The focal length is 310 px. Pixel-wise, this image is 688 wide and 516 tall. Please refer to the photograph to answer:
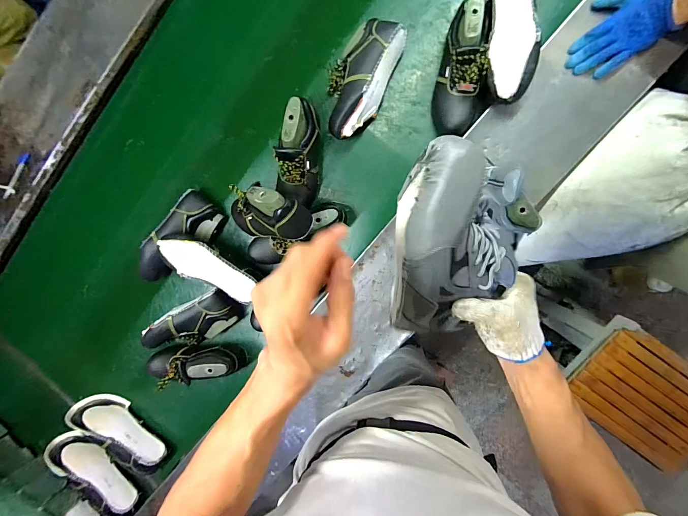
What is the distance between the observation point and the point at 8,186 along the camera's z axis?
33.39 inches

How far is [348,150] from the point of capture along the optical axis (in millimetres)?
785

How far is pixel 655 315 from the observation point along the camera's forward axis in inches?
50.31

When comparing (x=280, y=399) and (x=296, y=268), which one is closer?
(x=296, y=268)

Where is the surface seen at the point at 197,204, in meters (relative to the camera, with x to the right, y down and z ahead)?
(-0.381, -0.138, 0.814)

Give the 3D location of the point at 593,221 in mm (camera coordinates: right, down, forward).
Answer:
(579, -85, 727)

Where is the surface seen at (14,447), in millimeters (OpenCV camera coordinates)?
(-1053, 607, 1003)

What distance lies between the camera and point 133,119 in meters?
0.831

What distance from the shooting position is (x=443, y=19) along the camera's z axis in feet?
2.376

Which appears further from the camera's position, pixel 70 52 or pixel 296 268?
pixel 70 52

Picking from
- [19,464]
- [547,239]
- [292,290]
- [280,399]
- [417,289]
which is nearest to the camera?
[292,290]

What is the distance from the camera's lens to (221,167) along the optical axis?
84.2 cm

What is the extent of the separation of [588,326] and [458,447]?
873mm

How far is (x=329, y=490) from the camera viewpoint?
35.3 cm

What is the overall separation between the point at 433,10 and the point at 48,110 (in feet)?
3.232

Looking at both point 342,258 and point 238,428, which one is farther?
point 238,428

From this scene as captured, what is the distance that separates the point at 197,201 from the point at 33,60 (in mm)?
527

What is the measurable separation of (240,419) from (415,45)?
2.724 ft

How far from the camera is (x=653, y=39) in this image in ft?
2.093

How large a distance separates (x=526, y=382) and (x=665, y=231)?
2.070 ft

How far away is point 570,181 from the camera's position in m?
0.718

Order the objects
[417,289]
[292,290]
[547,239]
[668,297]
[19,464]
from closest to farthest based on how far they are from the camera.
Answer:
[292,290] < [417,289] < [547,239] < [19,464] < [668,297]

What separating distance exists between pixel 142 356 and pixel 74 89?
77.8 centimetres
